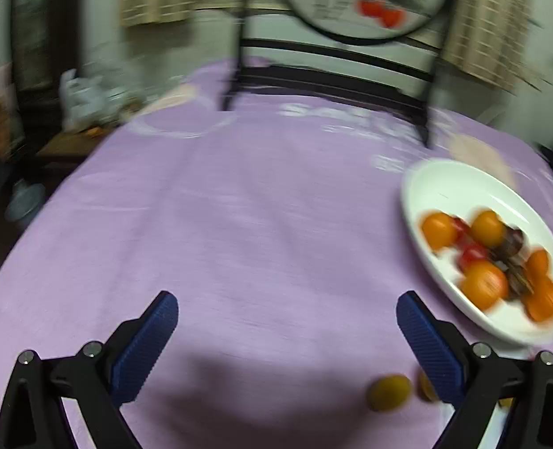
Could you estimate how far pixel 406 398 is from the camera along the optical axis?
12.9cm

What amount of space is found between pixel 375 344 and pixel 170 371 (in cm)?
13.8

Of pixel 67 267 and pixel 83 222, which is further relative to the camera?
pixel 83 222

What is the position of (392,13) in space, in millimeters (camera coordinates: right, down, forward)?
(172, -317, 289)

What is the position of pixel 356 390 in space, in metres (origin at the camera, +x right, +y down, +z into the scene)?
(0.050, 0.108, 0.147)

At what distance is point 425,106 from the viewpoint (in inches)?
15.37

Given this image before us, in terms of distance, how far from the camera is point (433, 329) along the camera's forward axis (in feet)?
0.261

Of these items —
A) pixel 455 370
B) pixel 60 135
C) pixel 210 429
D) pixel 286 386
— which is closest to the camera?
pixel 455 370

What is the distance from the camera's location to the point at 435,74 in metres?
0.353

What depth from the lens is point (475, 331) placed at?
0.173m

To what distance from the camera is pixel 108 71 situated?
0.988m

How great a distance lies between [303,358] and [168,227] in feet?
0.485

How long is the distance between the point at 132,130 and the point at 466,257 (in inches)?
16.01

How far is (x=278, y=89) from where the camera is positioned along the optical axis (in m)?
0.464

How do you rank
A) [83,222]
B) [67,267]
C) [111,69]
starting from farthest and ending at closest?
[111,69]
[83,222]
[67,267]

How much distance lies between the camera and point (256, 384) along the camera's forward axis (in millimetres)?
146

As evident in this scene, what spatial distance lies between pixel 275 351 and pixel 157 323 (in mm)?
95

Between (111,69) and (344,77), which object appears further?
(111,69)

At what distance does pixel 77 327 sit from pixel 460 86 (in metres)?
1.305

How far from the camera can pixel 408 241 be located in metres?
0.237

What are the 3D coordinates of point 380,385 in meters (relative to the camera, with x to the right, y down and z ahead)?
(0.063, 0.100, 0.138)

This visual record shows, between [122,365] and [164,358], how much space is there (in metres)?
0.099

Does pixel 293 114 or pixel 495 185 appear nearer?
pixel 495 185
